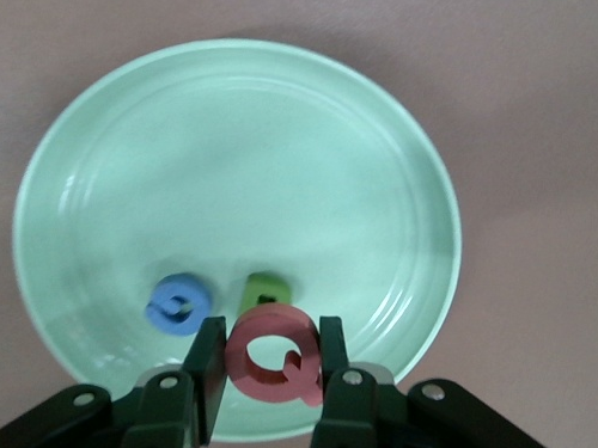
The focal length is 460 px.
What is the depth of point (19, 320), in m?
0.24
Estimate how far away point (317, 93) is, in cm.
20.4
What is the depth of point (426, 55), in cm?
20.8
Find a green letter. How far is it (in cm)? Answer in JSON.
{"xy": [264, 290], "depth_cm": 22.7}
